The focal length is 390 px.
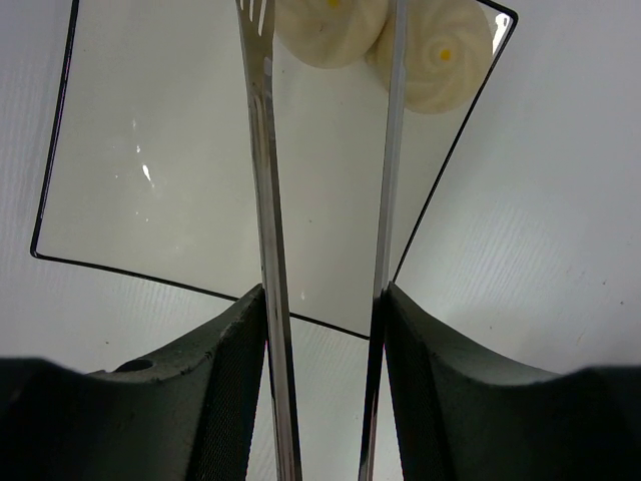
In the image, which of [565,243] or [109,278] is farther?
[565,243]

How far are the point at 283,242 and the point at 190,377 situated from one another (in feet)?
0.627

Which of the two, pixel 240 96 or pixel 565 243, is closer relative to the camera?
pixel 240 96

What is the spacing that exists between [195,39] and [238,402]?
7.60 inches

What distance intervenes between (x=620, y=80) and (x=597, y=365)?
9.31 inches

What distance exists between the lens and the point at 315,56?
20.7cm

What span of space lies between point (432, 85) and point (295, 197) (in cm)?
10.2

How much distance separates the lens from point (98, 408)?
0.146 feet

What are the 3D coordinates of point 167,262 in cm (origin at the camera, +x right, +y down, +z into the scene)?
(-10.1, 1.3, 25.0)

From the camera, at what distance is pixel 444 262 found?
0.284 m

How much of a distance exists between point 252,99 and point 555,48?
0.191 meters

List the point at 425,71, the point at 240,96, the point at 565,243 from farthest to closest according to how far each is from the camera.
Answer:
the point at 565,243
the point at 240,96
the point at 425,71

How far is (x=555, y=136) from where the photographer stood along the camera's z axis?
0.865 ft

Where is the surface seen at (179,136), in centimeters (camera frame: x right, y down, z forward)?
(-8.5, -6.1, 22.6)

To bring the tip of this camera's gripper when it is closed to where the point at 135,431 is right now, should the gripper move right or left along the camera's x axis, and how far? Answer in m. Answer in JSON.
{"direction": "left", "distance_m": 0.024}

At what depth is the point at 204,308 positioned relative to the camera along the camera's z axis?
0.270m

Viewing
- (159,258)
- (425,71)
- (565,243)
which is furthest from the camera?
(565,243)

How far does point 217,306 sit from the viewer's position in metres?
0.270

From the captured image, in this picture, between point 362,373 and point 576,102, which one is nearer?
point 576,102

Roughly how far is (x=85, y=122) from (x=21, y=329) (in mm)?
147

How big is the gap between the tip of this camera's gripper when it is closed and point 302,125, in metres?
0.123

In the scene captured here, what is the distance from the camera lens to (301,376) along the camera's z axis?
0.987ft

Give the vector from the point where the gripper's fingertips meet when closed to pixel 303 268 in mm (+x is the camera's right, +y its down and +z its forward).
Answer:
(-13, -1, 116)

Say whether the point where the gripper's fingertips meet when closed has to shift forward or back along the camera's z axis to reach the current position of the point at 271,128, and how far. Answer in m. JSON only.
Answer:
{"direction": "forward", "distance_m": 0.083}

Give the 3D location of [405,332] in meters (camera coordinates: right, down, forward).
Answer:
(0.021, 0.023, 0.102)

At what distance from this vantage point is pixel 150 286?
0.259m

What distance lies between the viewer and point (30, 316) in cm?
25.5
